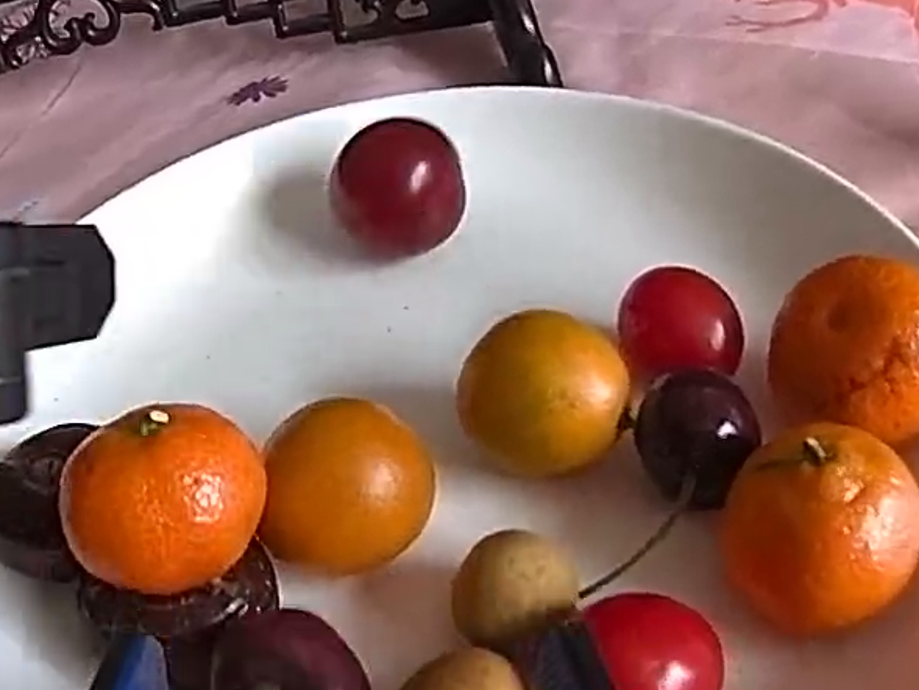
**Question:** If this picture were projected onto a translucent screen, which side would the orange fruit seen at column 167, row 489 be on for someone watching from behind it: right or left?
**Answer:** right

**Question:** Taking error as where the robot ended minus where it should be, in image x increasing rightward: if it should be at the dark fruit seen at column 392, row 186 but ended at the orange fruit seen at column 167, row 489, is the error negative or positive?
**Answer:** negative

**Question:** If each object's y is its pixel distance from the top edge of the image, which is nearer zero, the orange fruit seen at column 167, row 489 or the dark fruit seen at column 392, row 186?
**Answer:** the dark fruit

